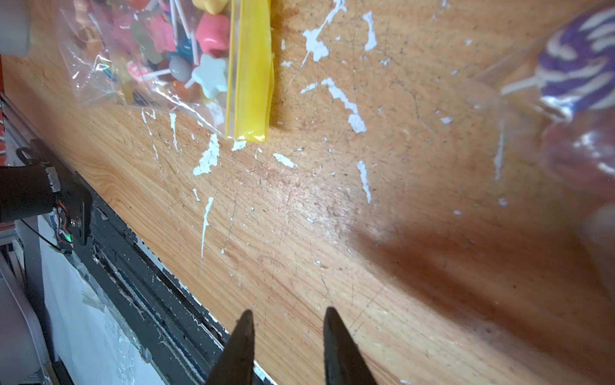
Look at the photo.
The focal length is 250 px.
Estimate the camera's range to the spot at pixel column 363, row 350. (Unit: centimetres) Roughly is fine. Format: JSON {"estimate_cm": 14}
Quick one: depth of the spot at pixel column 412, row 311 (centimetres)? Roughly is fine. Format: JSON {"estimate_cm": 12}
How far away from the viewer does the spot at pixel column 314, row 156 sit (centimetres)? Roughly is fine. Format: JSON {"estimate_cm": 13}
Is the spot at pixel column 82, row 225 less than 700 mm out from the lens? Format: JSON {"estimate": true}
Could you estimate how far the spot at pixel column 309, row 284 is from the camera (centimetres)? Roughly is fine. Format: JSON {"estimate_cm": 15}
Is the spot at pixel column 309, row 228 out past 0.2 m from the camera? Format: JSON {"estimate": false}
